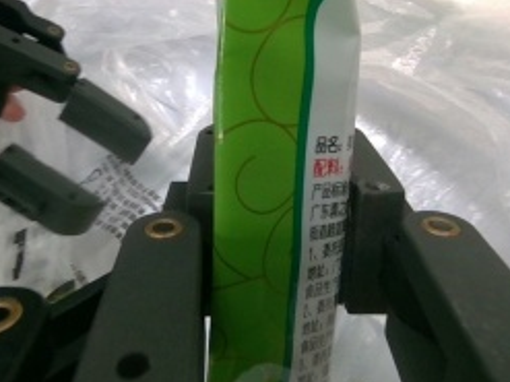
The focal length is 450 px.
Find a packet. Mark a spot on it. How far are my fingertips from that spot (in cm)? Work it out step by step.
Where the fingertips would meet: at (286, 170), depth ≈ 11.2 cm
Packet: at (279, 104), depth ≈ 6.9 cm
Forward = object depth − fingertip depth = 6.9 − 11.2 = -4.3 cm
Right of the fingertips ≈ -0.4 cm
Down from the fingertips ≈ -1.3 cm
Total distance = √(forward² + right² + down²) = √((-4.3)² + (-0.4)² + (-1.3)²) = 4.5 cm
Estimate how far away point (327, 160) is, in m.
0.074
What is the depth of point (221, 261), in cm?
7.6
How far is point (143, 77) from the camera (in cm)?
25.4
